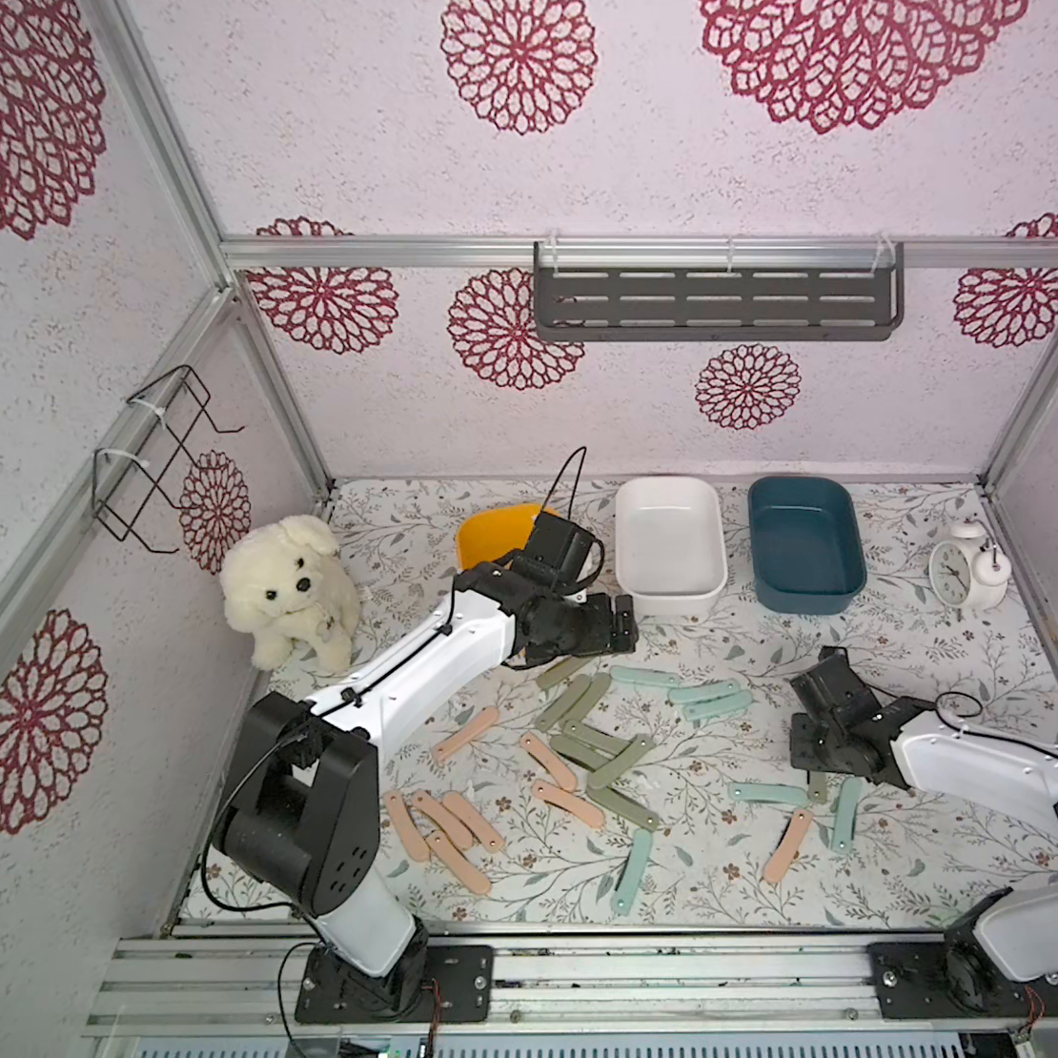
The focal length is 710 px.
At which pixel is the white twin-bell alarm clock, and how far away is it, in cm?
(960, 573), 103.3 cm
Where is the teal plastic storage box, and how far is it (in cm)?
(803, 528), 121.3 cm
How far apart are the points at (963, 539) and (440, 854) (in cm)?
81.8
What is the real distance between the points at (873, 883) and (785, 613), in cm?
37.7
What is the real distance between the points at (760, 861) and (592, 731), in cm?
25.8
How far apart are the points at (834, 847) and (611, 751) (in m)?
0.293
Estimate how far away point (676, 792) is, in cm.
89.1
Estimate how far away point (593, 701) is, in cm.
96.4
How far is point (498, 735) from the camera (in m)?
0.943
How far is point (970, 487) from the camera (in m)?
1.239
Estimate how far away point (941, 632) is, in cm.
104.6
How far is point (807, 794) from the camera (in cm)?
88.4
